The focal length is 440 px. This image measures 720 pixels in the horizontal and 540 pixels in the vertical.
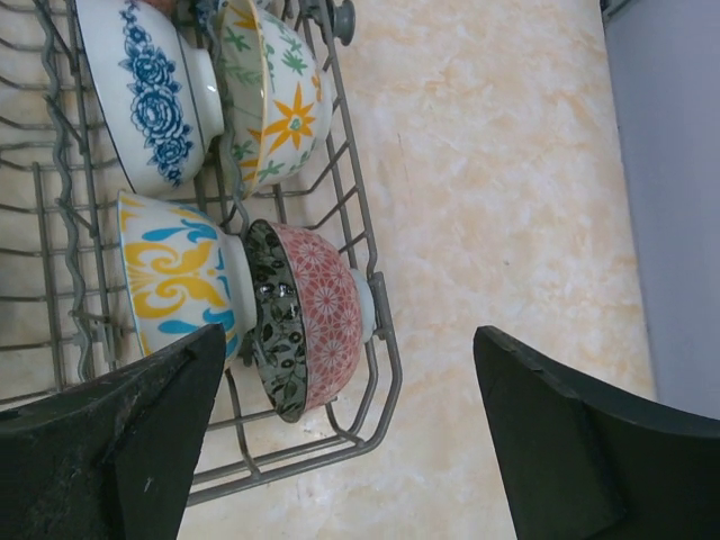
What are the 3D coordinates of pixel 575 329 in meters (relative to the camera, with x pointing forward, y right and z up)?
(0.419, 0.206, -0.053)

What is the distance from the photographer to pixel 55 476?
0.213 ft

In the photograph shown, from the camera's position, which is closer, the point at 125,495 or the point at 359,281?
the point at 125,495

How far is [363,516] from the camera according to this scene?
319mm

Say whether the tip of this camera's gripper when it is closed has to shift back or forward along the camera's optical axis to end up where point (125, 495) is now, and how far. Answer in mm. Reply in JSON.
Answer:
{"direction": "back", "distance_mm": 64}

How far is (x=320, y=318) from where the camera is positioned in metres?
0.210

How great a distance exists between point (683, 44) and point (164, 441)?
2.061 ft

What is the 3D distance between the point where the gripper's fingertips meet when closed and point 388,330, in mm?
118

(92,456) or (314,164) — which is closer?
(92,456)

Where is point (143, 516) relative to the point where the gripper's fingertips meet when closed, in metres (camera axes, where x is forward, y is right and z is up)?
(-0.057, -0.042, -0.031)

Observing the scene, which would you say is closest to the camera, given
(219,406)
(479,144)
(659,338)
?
(219,406)

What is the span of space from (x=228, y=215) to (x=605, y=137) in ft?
1.382

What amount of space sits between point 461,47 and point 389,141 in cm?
14.2

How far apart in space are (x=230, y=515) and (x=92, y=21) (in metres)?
0.295

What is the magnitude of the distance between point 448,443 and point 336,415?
9.7 centimetres

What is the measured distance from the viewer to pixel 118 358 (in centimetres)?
28.3

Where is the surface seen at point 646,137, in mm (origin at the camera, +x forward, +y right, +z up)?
(501, 329, 156)

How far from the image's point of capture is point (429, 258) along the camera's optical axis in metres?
0.379

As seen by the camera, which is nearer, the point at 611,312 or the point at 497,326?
the point at 497,326

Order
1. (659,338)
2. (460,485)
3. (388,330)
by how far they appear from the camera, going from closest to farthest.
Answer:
(388,330)
(460,485)
(659,338)

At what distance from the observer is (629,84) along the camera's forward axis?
52.4cm

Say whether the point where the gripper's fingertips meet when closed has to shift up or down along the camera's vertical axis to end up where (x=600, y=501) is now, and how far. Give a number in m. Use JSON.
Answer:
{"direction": "down", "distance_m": 0.018}

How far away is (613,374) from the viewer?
1.395 ft

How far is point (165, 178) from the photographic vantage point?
0.246 metres

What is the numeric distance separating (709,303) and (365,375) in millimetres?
367

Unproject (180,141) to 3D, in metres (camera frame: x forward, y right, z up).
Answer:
(0.236, -0.096, 0.071)

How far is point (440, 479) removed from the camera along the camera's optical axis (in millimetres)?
344
